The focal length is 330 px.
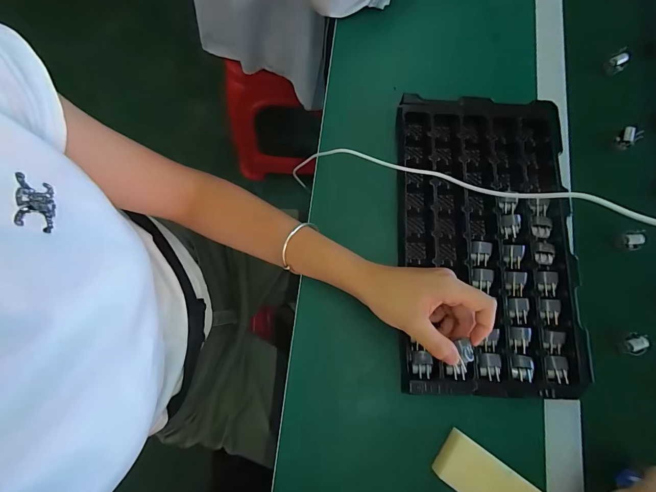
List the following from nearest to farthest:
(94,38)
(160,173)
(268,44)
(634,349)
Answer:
(160,173) → (634,349) → (268,44) → (94,38)

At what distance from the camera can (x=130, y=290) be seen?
0.883 feet

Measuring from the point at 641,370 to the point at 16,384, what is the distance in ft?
1.923

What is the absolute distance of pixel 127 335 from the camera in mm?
262

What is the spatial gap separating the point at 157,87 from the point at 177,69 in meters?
0.107

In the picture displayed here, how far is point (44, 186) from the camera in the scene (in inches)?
8.32

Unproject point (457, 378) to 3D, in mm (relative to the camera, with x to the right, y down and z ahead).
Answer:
(140, 144, 361)

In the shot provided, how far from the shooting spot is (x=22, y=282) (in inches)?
7.47

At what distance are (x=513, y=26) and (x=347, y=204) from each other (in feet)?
1.548

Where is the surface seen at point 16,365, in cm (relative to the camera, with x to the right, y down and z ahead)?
(-16.8, 6.5, 18.0)

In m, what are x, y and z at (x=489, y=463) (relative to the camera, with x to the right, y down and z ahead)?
(0.166, 0.224, 0.343)

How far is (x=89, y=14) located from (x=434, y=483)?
1.818 metres

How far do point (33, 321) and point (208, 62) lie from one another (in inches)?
53.31

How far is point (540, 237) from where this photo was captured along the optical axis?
0.400 m

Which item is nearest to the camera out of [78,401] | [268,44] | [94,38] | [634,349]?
[78,401]

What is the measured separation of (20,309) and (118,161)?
7.06 inches

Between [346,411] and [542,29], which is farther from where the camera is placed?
[542,29]

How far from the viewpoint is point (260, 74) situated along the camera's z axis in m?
0.759

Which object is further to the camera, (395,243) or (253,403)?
(253,403)

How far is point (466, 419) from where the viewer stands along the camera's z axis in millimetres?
381

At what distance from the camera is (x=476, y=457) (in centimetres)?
34.5

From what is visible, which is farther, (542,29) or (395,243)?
(542,29)

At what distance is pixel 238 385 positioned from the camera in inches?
20.22
